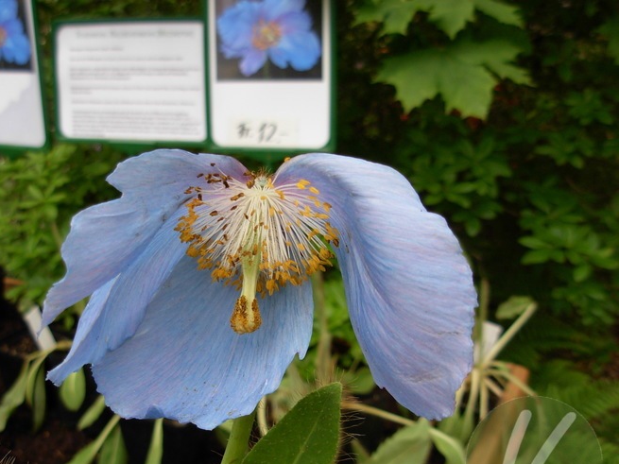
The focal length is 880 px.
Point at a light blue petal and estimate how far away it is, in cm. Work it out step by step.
Position in the image: (397, 279)
Edge pixels: (340, 156), (452, 411)
Apparent size = √((452 - 340)² + (411 - 156)²) = 279 px
Actual size ≈ 5.6 cm
Distance from the camera = focal length × actual size / apparent size = 880 × 5.6 / 279 = 17.7 cm
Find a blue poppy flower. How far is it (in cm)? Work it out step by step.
Position in the image: (259, 282)
Edge pixels: (51, 289), (471, 282)
Apparent size = √((471 - 51)² + (289 - 282)²) = 420 px
Actual size ≈ 9.4 cm
Distance from the camera = focal length × actual size / apparent size = 880 × 9.4 / 420 = 19.7 cm
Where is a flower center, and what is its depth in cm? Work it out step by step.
Position in the image: (257, 236)
Edge pixels: (180, 221), (336, 246)
Apparent size = √((336 - 180)² + (246 - 221)²) = 158 px
Actual size ≈ 3.7 cm
Distance from the camera = focal length × actual size / apparent size = 880 × 3.7 / 158 = 20.6 cm
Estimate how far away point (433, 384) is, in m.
0.176
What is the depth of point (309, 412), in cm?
19.3
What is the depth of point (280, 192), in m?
0.206
